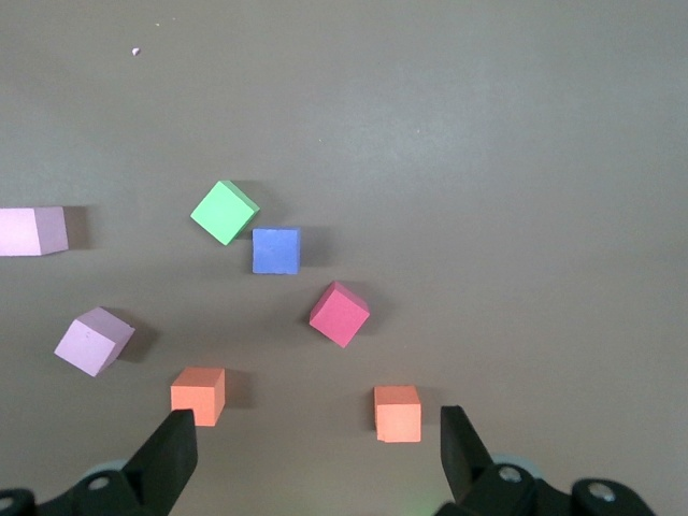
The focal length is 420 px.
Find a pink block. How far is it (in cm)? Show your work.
Pixel: (340, 312)
Edges: (324, 335), (354, 293)
Apparent size = √((354 - 324)² + (335 - 293)²) = 52 px
Real size ≈ 6.8 cm
Depth = focal length × real size / apparent size = 420 × 6.8 / 52 = 54.9 cm
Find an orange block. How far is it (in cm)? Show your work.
Pixel: (197, 389)
Edges: (198, 368), (198, 425)
Apparent size = 425 - 368 = 57 px
Real size ≈ 8.0 cm
Depth = focal length × real size / apparent size = 420 × 8.0 / 57 = 58.9 cm
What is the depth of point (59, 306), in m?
0.610
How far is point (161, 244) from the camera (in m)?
0.597
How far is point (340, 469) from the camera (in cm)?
66.3
